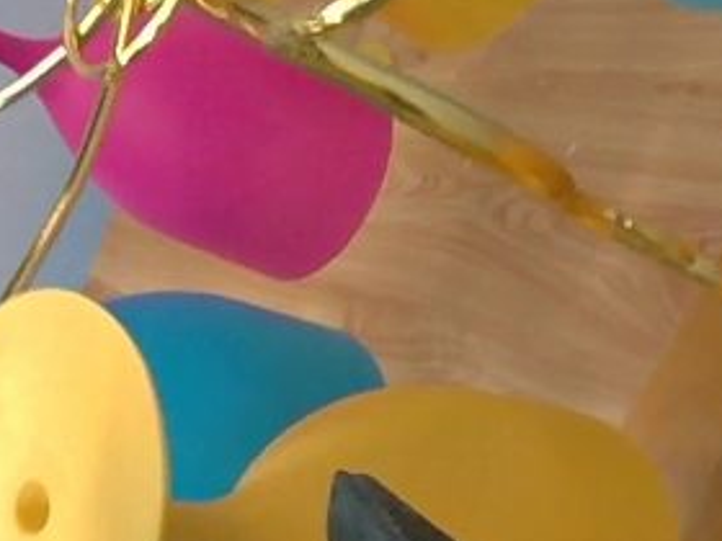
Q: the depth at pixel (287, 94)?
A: Relative to the camera, pixel (287, 94) sits at a depth of 14.0 inches.
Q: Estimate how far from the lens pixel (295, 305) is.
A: The distance between the lens and pixel (295, 305) is 26.6 inches.
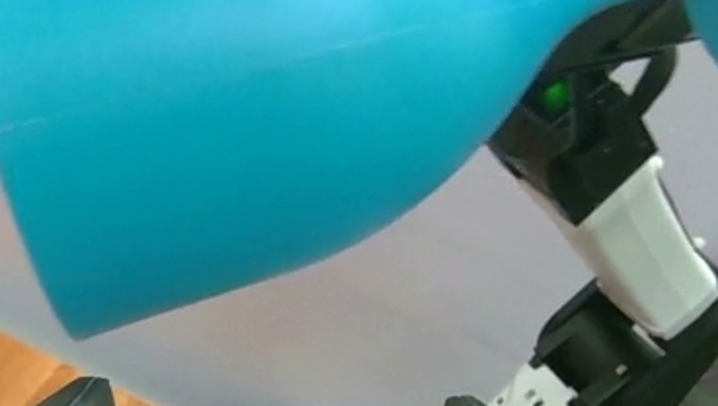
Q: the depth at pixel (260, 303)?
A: Relative to the camera, pixel (260, 303) sits at a depth of 35.4 inches.
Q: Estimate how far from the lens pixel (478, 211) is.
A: The distance between the lens and pixel (478, 211) is 33.5 inches.
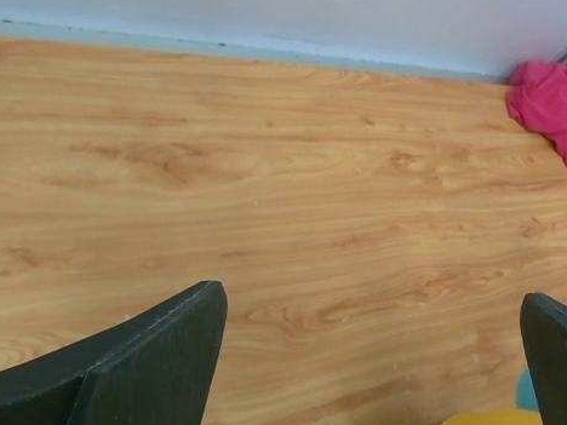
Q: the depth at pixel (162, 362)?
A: Relative to the camera, pixel (162, 362) sits at a depth of 4.4 inches.
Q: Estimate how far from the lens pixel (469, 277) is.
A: The distance between the lens and pixel (469, 277) is 26.0 inches.
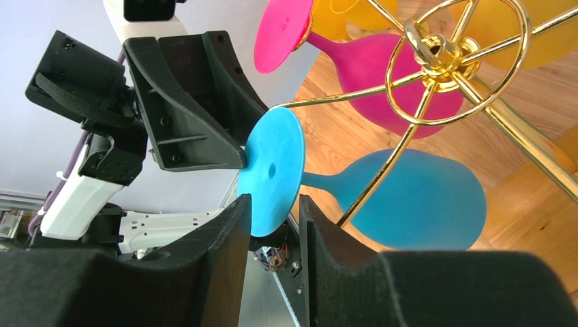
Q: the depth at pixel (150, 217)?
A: Relative to the camera, pixel (150, 217) sits at a depth of 21.0 inches.
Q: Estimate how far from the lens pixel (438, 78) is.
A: The distance between the lens and pixel (438, 78) is 4.8 inches.
